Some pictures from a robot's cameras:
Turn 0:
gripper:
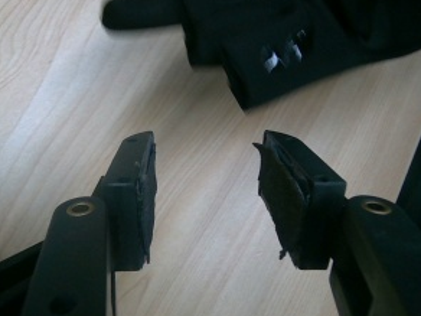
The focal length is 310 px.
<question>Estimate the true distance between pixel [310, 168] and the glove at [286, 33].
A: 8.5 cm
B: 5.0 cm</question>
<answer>A</answer>
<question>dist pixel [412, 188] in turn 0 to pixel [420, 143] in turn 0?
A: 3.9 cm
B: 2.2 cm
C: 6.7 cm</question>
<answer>C</answer>
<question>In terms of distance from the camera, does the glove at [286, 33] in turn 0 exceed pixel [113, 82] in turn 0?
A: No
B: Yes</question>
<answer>A</answer>
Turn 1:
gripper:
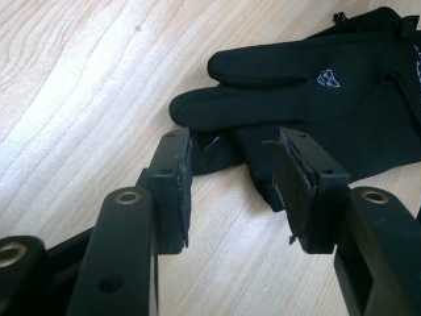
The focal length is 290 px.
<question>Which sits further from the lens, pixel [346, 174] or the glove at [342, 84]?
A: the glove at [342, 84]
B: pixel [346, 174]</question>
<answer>A</answer>
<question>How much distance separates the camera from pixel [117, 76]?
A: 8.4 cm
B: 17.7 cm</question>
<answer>B</answer>
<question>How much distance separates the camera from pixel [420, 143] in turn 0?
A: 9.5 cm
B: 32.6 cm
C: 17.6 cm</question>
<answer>B</answer>
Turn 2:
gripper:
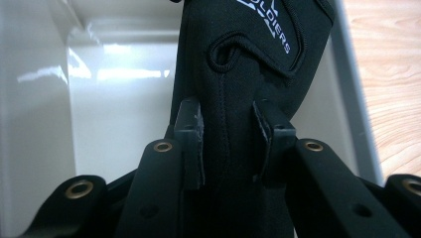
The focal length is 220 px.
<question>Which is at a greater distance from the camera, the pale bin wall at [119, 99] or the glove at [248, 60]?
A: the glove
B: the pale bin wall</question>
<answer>B</answer>
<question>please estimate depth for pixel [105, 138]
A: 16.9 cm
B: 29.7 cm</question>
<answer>A</answer>
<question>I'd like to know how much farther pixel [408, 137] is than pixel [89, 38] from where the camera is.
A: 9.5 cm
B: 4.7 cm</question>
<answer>A</answer>
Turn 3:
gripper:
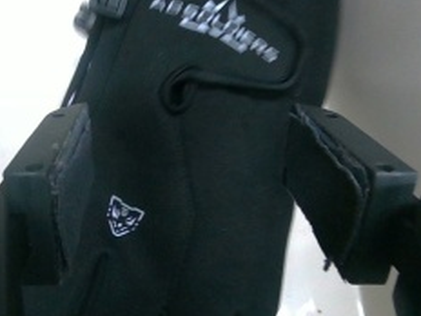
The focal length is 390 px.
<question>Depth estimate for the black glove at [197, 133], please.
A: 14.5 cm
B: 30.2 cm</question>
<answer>A</answer>
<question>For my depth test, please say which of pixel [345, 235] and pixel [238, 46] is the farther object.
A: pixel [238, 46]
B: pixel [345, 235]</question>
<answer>A</answer>
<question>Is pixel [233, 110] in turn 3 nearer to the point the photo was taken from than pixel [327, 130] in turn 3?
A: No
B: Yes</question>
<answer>A</answer>
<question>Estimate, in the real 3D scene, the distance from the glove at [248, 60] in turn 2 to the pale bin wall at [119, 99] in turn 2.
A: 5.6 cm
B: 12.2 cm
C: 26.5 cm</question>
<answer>B</answer>
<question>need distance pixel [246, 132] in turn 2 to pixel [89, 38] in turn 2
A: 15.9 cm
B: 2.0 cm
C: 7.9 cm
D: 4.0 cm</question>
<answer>A</answer>
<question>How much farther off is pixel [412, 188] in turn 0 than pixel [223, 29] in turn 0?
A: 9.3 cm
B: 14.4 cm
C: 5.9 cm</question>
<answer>B</answer>
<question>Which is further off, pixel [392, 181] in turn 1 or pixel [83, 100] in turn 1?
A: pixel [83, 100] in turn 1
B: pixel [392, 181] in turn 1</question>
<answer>B</answer>
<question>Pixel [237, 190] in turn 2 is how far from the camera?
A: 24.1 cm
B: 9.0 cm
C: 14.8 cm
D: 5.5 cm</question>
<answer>B</answer>
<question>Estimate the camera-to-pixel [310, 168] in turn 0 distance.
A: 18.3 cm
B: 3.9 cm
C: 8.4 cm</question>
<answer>C</answer>
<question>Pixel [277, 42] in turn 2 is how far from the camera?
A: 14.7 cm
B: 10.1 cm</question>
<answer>B</answer>
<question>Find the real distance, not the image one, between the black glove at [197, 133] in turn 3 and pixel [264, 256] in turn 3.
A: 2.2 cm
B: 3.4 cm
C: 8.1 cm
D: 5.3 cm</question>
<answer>D</answer>
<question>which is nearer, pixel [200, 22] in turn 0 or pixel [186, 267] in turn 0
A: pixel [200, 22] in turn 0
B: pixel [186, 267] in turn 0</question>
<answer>A</answer>
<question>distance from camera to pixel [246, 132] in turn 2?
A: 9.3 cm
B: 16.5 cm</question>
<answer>A</answer>
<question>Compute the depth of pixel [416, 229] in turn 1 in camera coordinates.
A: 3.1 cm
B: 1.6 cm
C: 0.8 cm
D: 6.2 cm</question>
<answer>D</answer>
